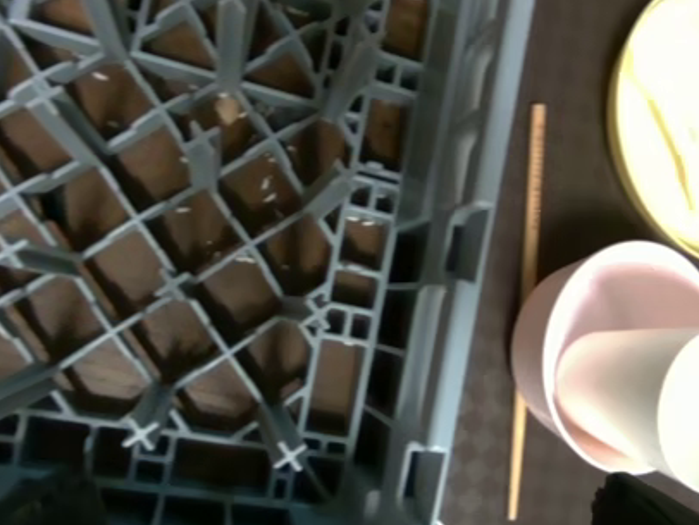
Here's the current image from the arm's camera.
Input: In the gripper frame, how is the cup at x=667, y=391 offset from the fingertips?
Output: Right by 13.7 cm, down by 6.8 cm, forward by 12.6 cm
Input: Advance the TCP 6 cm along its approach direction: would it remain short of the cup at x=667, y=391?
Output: Yes
